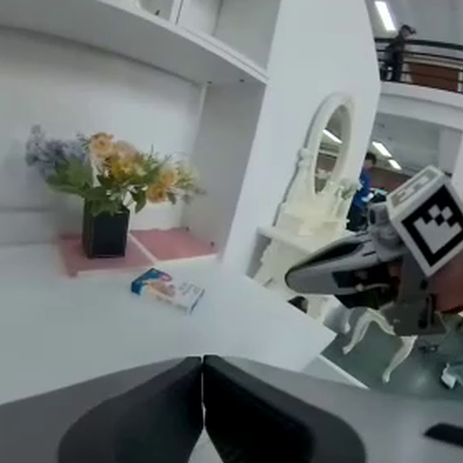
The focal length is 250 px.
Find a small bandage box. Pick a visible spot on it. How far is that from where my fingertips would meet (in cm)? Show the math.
Where the fingertips would meet: pixel (219, 355), depth ≈ 11.0 cm
Small bandage box: pixel (155, 283), depth ≈ 51.4 cm
Forward = object depth − fingertip depth = 51.4 − 11.0 = 40.4 cm
Right of the fingertips ≈ -10.5 cm
Down from the fingertips ≈ 3.8 cm
Straight-line distance = √(forward² + right² + down²) = √(40.4² + (-10.5)² + 3.8²) = 41.9 cm
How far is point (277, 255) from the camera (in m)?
1.21
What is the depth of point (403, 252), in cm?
18.9
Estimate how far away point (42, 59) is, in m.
0.44
